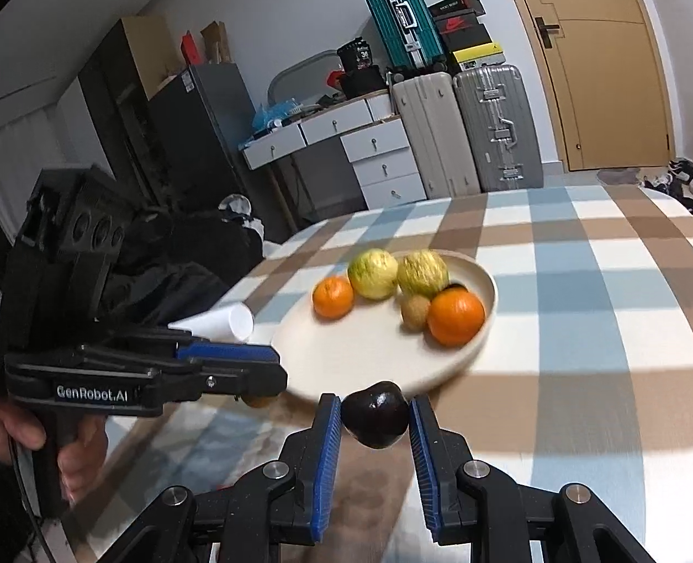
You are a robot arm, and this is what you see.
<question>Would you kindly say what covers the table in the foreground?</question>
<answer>A checked cloth in blue, brown and white</answer>
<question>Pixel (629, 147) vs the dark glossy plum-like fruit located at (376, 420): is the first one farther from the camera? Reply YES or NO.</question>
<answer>YES.</answer>
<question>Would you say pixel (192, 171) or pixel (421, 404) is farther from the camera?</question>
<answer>pixel (192, 171)</answer>
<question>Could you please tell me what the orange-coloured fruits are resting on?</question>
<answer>A cream plate</answer>
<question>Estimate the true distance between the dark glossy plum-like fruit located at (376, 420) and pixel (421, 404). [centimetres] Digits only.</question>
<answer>1.7</answer>
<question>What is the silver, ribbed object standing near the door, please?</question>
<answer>A suitcase</answer>
